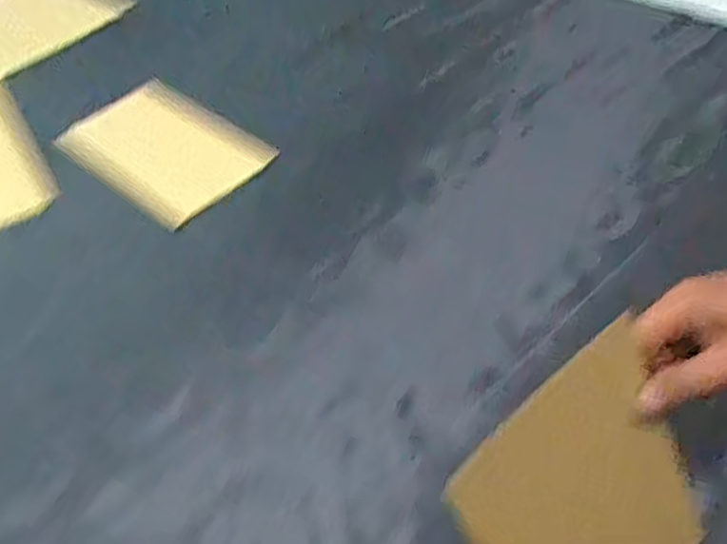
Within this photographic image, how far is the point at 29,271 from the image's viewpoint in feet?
2.491

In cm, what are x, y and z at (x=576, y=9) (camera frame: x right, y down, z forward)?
(32.3, -39.9, 105.0)

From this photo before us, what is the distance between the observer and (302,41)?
1.212m

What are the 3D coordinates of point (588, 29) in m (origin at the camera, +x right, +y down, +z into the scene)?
(0.347, -0.375, 1.067)

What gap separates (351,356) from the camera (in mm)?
628

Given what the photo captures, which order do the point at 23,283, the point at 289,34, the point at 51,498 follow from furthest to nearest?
the point at 289,34
the point at 23,283
the point at 51,498

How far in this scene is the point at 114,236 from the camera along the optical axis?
2.516ft

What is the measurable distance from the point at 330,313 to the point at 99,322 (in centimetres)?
22.8

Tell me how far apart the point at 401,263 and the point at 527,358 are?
170 mm

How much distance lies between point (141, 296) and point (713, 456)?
526mm

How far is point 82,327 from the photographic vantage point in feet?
2.218

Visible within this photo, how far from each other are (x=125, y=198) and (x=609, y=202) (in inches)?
21.63

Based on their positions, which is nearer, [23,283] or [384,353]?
[384,353]

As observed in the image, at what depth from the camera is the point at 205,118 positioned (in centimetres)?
86.2

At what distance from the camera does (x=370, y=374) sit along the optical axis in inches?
24.35

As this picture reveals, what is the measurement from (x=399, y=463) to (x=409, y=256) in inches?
9.75

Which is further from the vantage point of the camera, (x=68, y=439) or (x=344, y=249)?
(x=344, y=249)

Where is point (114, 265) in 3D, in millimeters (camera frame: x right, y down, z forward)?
(-264, -7, 734)

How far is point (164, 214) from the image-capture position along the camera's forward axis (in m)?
0.770

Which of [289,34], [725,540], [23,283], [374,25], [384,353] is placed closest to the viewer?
[725,540]

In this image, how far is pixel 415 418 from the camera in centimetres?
57.6

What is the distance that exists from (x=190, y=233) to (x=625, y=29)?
700mm

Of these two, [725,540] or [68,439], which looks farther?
[68,439]
